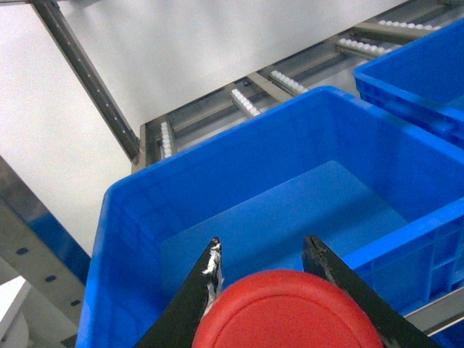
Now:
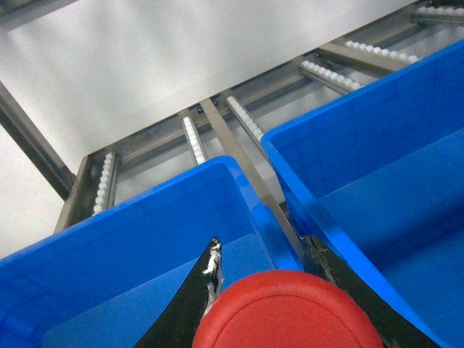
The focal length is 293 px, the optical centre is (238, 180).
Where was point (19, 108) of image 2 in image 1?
[97, 73]
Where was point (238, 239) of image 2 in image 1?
[322, 165]
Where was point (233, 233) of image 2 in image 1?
[319, 158]
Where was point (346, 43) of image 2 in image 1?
[380, 23]
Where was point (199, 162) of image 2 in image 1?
hidden
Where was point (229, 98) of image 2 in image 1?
[273, 72]
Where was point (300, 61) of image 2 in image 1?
[336, 40]
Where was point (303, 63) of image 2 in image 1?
[340, 40]
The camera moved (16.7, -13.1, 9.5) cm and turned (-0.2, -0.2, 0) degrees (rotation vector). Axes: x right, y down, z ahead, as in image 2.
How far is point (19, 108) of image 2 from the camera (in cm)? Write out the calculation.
Match in image 1: (97, 73)
Lens distortion: small
Without the rotation = (97, 73) rotated by (0.2, 0.2, 0) degrees = (98, 72)
Disparity in x = 98 - 19 = 79 px
Pixels from centre = 98 - 238 = -140 px
Depth = (focal length × move right - pixels from centre × move ahead) / disparity = (293 × 16.7 - (-140) × 9.5) / 79 = (4893.1 - (-1330)) / 79 = 6223.1 / 79 = 78.8 cm
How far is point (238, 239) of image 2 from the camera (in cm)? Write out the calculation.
Match in image 1: (322, 165)
Lens distortion: small
Without the rotation = (322, 165) rotated by (0.2, 0.2, 0) degrees = (323, 164)
Disparity in x = 323 - 238 = 85 px
Pixels from centre = 323 - 238 = 85 px
Depth = (focal length × move right - pixels from centre × move ahead) / disparity = (293 × 16.7 - 85 × 9.5) / 85 = (4893.1 - 807.5) / 85 = 4085.6 / 85 = 48.1 cm
